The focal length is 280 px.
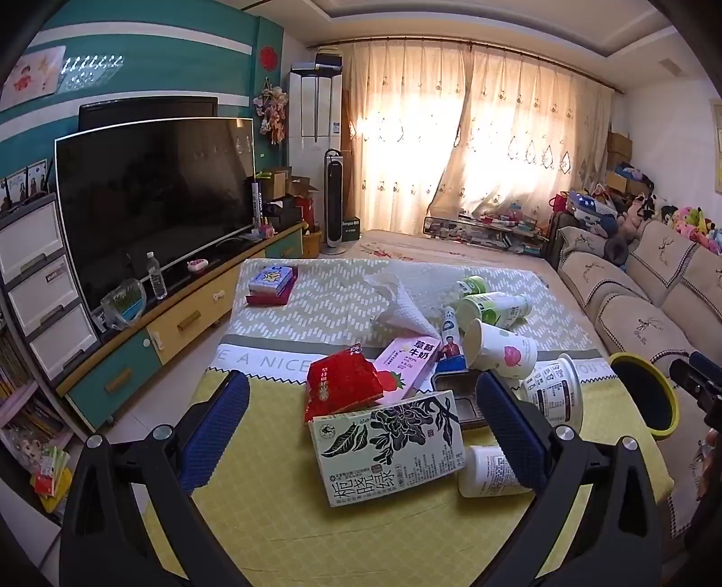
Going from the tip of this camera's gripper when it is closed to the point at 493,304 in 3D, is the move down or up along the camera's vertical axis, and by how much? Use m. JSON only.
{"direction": "up", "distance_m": 0.026}

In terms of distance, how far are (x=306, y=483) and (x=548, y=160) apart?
3.180 m

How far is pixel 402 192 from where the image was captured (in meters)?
2.786

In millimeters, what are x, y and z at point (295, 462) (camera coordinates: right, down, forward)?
(-57, 149, 216)

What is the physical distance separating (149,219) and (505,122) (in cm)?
307.7

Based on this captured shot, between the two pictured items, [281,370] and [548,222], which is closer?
[281,370]

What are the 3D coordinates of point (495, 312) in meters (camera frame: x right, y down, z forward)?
(0.192, 0.021, 0.356)

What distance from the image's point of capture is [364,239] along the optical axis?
2.453 m

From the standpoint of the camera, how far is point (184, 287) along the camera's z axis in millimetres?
1207

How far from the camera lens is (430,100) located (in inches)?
87.02

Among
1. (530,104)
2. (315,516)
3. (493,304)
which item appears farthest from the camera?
(530,104)

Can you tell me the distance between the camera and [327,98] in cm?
210.6

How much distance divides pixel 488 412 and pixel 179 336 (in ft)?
4.807

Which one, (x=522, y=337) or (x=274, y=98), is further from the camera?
(x=274, y=98)

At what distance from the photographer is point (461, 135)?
232.1 centimetres

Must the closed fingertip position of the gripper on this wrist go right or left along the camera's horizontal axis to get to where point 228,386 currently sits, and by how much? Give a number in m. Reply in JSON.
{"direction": "left", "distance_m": 0.048}

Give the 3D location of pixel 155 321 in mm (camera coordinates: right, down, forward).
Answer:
(-937, 108, 1034)

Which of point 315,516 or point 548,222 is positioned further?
point 548,222

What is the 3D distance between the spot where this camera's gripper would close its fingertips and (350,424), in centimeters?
8.5

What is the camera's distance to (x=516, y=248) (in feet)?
7.567

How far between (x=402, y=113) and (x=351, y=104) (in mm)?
556

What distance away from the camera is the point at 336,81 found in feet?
6.665

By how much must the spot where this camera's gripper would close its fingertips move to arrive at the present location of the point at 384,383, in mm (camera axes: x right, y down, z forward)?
(26, 48, 129)

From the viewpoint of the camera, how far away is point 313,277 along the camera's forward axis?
20.29 inches

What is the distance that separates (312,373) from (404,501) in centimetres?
15.7

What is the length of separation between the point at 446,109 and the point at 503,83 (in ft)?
2.347

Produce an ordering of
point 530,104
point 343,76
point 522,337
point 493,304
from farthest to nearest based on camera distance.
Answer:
point 343,76 > point 530,104 > point 493,304 > point 522,337
